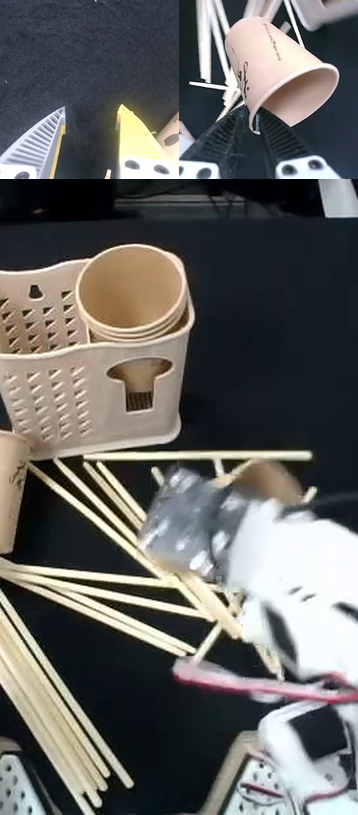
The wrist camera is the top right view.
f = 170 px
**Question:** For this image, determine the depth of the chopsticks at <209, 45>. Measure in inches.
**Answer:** Approx. 9.3 inches

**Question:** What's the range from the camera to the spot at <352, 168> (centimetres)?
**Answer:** Approx. 35.9 centimetres

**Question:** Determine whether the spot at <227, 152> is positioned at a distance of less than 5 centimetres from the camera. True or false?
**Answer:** False

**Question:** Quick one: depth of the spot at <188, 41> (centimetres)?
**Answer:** Approx. 22.7 centimetres

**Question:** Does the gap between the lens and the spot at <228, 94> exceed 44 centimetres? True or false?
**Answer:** False

